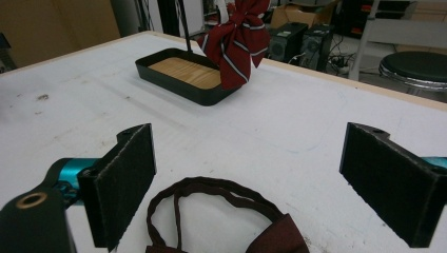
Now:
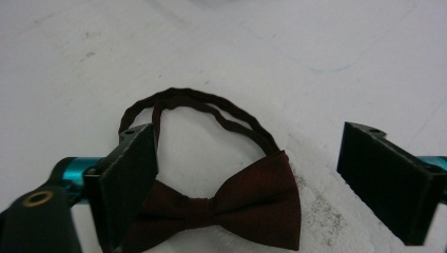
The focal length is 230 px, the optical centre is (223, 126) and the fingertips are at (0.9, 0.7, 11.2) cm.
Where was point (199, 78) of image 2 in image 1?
[205, 168]
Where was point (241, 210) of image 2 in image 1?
out of view
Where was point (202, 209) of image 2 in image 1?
out of view
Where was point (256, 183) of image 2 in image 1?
[274, 243]
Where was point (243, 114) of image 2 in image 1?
[247, 191]
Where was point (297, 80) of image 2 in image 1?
[282, 160]
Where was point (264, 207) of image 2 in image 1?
out of view
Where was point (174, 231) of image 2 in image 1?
out of view
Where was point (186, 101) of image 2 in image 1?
[199, 187]
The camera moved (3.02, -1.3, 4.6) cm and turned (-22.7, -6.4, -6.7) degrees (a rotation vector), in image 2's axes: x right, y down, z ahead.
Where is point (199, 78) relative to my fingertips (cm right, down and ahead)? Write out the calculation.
Match in image 1: (205, 168)
Lens distortion: small
Without the rotation = (205, 168) rotated by (22.7, 6.4, 6.7) degrees = (232, 75)
Disparity in x = 232 - 199 = 33 px
Pixels from centre = 232 - 223 = 9 px
Depth = (focal length * move right - pixels from centre * move ahead) / disparity = (230 * 3.02 - 9 * 4.6) / 33 = (694.6 - 41.4) / 33 = 653.2 / 33 = 19.8 cm
Right of the camera = (x - centre x) * depth / focal length = (199 - 223) * 19.8 / 230 = -2.1 cm
Down from the camera = (y - centre y) * depth / focal length = (78 - 126) * 19.8 / 230 = -4.1 cm
Offset = (right, down, depth) - fingertips = (-2.1, -4.1, 19.8) - (0.9, 0.7, 11.2) = (-3.0, -4.8, 8.6) cm
If I closed now, would that point be between the fingertips? no
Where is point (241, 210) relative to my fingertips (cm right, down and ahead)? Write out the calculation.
Match in image 1: out of view, so can't triangulate
Depth: about 13.0 cm
Right of the camera = (x - centre x) * depth / focal length = (241 - 223) * 13.0 / 230 = 1.0 cm
Down from the camera = (y - centre y) * depth / focal length = (210 - 126) * 13.0 / 230 = 4.7 cm
Offset = (right, down, depth) - fingertips = (1.0, 4.7, 13.0) - (0.9, 0.7, 11.2) = (0.1, 4.0, 1.8) cm
If I closed now, would that point be between the fingertips? no
